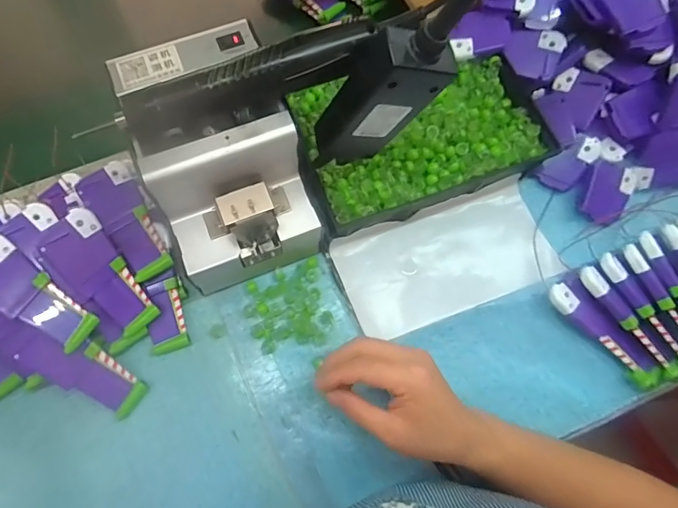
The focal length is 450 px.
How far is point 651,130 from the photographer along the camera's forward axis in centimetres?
49.3

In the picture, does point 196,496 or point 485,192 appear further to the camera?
point 485,192

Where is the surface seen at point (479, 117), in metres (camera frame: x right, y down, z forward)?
(0.141, -0.140, 0.468)

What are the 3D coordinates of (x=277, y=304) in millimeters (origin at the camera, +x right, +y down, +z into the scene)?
(-61, 49, 442)

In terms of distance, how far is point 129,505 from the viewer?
1.278 ft

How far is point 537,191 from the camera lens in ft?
1.661

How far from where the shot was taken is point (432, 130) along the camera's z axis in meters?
0.455

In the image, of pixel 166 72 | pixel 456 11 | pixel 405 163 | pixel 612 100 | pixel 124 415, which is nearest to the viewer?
pixel 456 11

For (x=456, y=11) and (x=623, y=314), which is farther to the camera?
(x=623, y=314)

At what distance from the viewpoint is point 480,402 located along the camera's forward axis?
0.447m

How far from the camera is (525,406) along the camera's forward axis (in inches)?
17.75

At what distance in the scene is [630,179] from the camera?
1.647ft

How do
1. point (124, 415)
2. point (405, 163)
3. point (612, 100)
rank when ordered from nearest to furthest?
1. point (124, 415)
2. point (405, 163)
3. point (612, 100)

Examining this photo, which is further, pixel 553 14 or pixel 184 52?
pixel 553 14

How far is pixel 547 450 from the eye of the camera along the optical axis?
38.9 centimetres

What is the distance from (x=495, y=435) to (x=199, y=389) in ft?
0.842

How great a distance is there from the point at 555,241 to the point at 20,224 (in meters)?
0.524

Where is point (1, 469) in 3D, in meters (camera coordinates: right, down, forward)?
(-0.299, 0.191, 0.384)

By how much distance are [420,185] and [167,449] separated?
0.344 m

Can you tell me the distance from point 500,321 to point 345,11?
416 mm

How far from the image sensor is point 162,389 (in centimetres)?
41.5

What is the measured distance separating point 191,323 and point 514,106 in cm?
39.8

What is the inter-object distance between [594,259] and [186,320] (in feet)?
1.319
